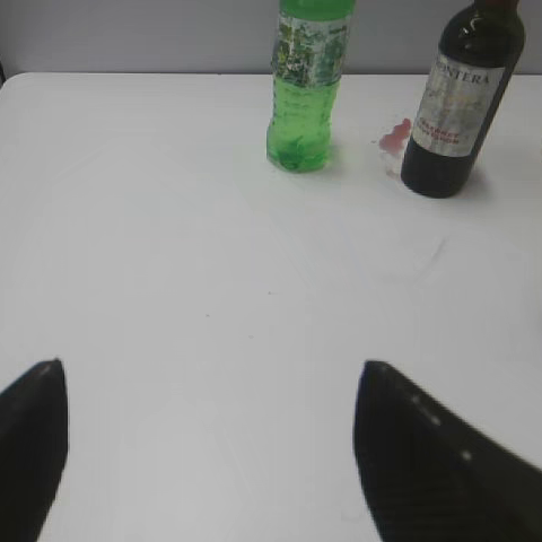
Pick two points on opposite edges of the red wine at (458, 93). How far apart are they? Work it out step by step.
Actual span ≈ 5.8 cm
Edge pixels: (426, 80), (497, 110)
Span in pixels = sqrt((497 - 426)^2 + (110 - 80)^2) = 77 px
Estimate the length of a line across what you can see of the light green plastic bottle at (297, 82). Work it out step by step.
Actual span ≈ 5.5 cm
Edge pixels: (272, 79), (337, 88)
Span in pixels = sqrt((337 - 272)^2 + (88 - 79)^2) = 66 px
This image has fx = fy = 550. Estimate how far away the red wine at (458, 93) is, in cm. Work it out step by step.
Distance = focal length * actual span / span in pixels = 550 * 5.8 / 77 = 41.4 cm
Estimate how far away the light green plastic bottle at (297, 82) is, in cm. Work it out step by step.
Distance = focal length * actual span / span in pixels = 550 * 5.5 / 66 = 45.8 cm
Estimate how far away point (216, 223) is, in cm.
48.5
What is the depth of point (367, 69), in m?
0.650
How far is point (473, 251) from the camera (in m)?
0.451
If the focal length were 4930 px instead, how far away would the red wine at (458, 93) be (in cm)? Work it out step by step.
Distance = focal length * actual span / span in pixels = 4930 * 5.8 / 77 = 371.4 cm
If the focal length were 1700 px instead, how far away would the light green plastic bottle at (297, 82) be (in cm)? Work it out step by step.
Distance = focal length * actual span / span in pixels = 1700 * 5.5 / 66 = 141.7 cm
